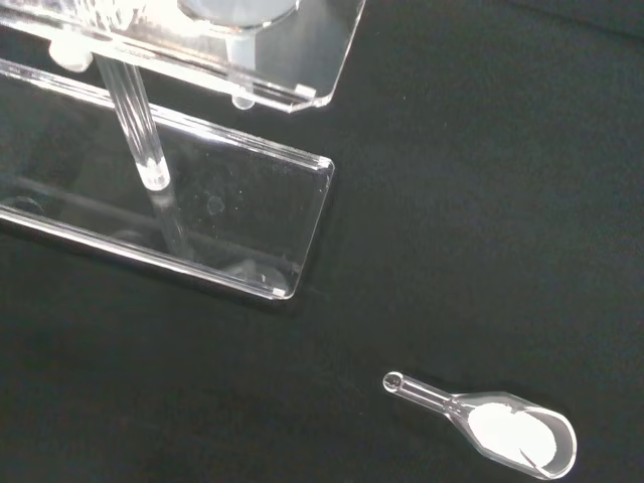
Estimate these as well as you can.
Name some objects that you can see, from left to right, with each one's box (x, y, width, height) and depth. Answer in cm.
- clear acrylic stand: [0, 0, 363, 299], 37.2 cm
- clear glass tube: [96, 55, 74, 136], 27.9 cm
- clear plastic scoop: [383, 372, 194, 108], 33.2 cm
- white powder: [468, 403, 88, 65], 33.3 cm

